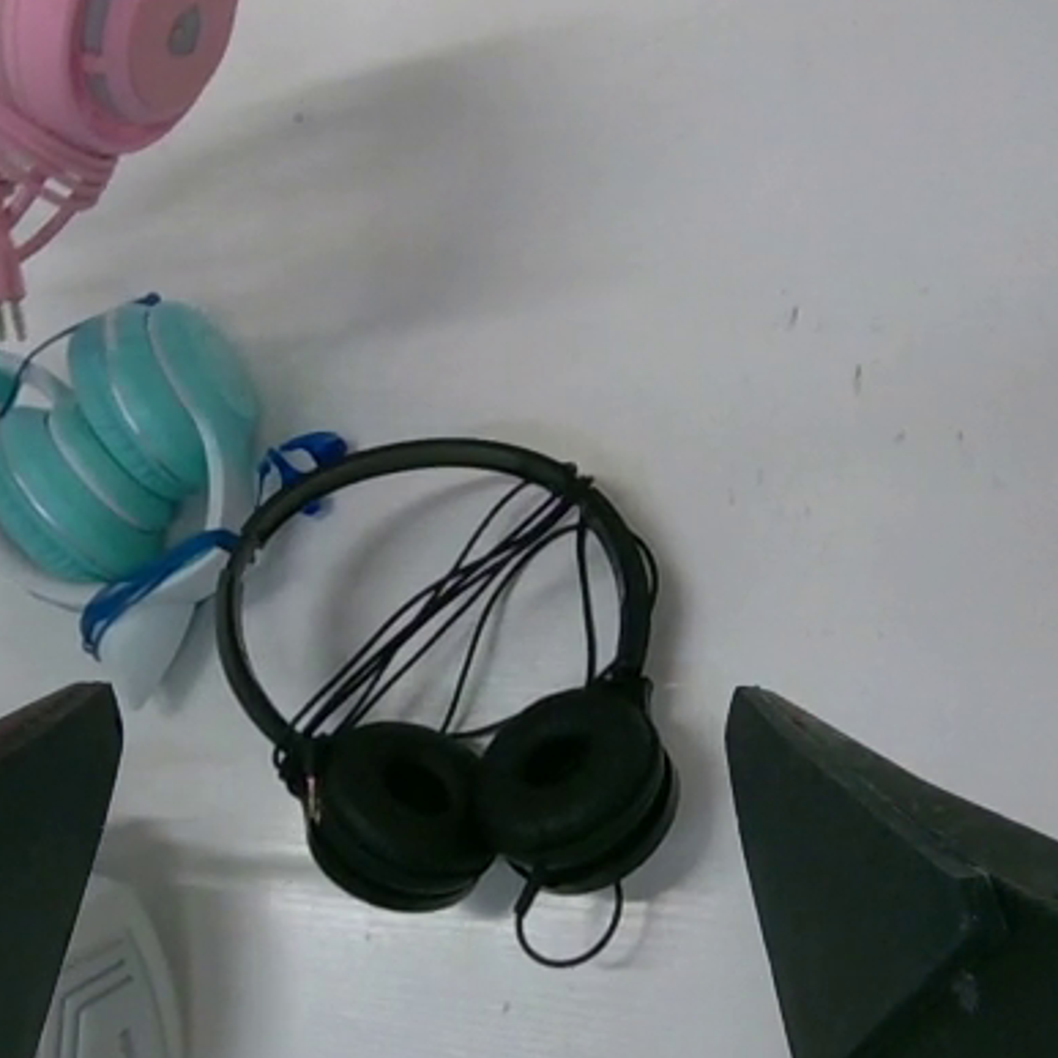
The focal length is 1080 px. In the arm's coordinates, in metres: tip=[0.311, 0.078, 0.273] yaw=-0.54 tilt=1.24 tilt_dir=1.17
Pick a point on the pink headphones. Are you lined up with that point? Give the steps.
Pink headphones: pixel (80, 36)
Going straight down, the gripper lands at: (718, 857)
Gap right in the picture ~ -0.140 m
Gap up in the picture ~ 0.228 m
Picture right, in the arm's axes = (cos(yaw), sin(yaw)) = (cos(-0.54), sin(-0.54)) = (0.858, -0.514)
Picture up, in the arm's axes = (-sin(yaw), cos(yaw)) = (0.514, 0.858)
Move = gap right * picture right + gap up * picture up = -0.140 * (0.858, -0.514) + 0.228 * (0.514, 0.858) = (-0.003, 0.268) m
Goal = tip + move = (0.311, 0.078) + (-0.003, 0.268) = (0.308, 0.346) m
Distance to move = sqrt((-0.003)**2 + 0.268**2) = 0.268 m
Lined up (within 0.02 m)? 0.268 >= 0.02, so no
